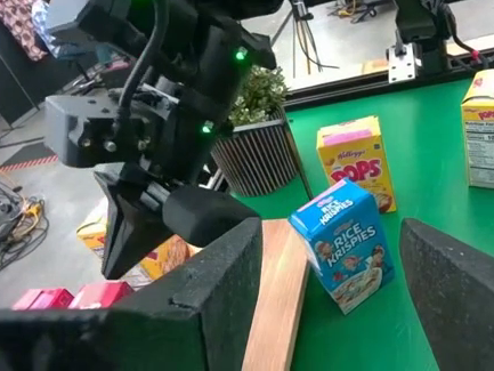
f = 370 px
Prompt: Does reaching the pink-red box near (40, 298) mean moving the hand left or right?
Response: left

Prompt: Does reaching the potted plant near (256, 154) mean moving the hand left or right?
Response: left

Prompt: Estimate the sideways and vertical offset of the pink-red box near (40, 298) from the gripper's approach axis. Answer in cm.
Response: 21.0 centimeters left; 13.5 centimeters down

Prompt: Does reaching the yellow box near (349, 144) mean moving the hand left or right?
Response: right

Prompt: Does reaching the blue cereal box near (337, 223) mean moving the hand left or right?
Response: right

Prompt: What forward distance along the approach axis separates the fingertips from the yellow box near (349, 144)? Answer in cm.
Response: approximately 30.0 centimeters

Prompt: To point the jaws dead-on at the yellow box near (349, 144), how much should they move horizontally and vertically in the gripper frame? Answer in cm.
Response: 4.5 centimeters right; 6.0 centimeters down

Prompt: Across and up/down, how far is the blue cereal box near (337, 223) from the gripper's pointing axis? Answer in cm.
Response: 2.3 centimeters right; 9.9 centimeters down

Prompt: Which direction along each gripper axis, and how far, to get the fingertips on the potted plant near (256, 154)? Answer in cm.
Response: 7.3 centimeters left; 10.9 centimeters down; 41.7 centimeters forward

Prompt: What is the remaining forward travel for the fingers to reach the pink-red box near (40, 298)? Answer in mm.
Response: approximately 133 millimeters

